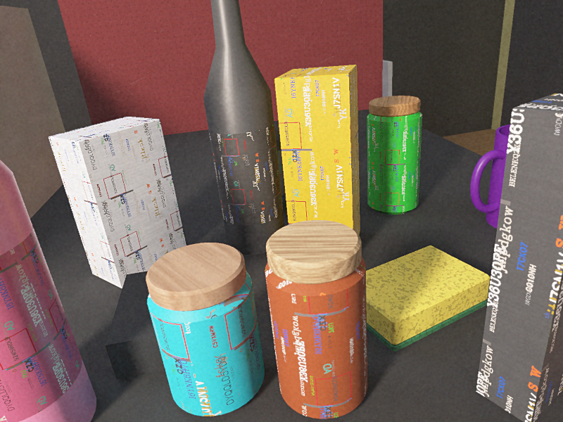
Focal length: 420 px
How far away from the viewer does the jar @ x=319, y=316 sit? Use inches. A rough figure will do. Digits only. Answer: 10
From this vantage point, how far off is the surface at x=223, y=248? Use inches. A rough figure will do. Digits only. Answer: 12
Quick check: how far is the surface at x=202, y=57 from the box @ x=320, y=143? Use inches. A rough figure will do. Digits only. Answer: 31
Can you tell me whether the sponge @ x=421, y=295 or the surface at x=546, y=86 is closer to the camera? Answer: sponge @ x=421, y=295
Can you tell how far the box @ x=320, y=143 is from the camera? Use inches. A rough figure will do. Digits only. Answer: 17
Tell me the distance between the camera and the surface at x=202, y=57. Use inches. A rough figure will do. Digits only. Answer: 44
